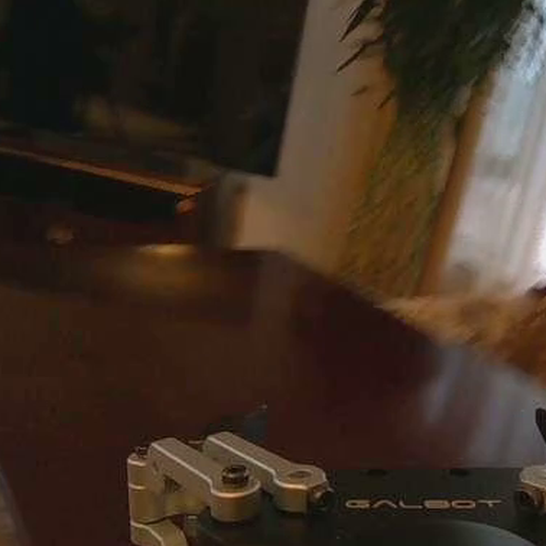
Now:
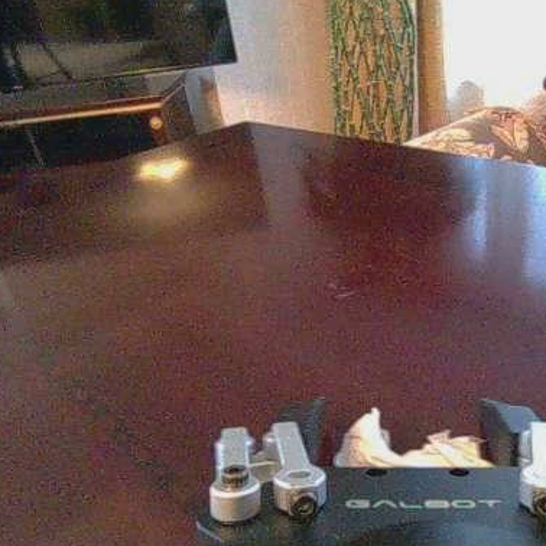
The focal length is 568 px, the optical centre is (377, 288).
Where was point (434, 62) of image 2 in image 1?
[442, 237]
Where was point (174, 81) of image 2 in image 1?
[212, 175]
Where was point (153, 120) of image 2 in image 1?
[182, 203]
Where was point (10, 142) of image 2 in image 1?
[49, 176]
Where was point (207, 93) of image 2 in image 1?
[236, 194]
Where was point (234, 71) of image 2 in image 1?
[268, 185]
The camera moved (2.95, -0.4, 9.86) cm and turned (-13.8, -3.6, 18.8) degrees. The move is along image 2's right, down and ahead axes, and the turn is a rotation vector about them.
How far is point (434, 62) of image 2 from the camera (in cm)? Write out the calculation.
Same point in image 1: (442, 237)
Lens distortion: small
With the camera's turn undone = (442, 237) rotated by (13.8, 3.6, -18.8) degrees = (438, 69)
Parallax in y = 69 − 62 = 7 px, too small to triangulate
Depth by eye ≈ 244.3 cm
